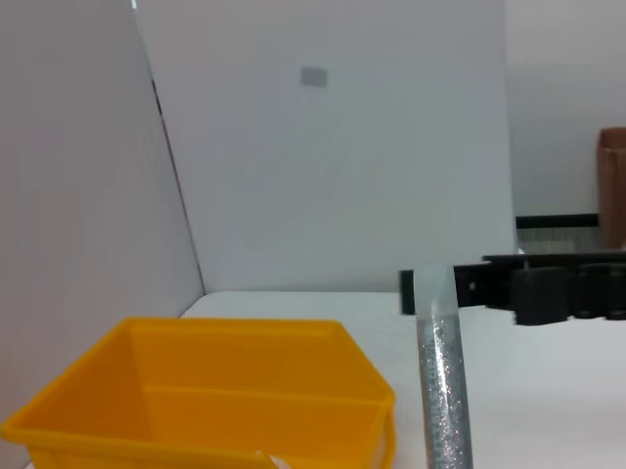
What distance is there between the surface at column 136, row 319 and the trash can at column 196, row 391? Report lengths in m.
About 0.07 meters
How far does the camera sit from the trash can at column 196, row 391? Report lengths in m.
About 0.47 meters
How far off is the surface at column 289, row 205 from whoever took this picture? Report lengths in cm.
About 73 centimeters
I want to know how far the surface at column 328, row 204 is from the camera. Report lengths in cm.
About 71 centimeters
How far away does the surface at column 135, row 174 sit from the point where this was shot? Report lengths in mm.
About 672 millimeters
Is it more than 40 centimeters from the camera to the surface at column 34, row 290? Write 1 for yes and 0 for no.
1
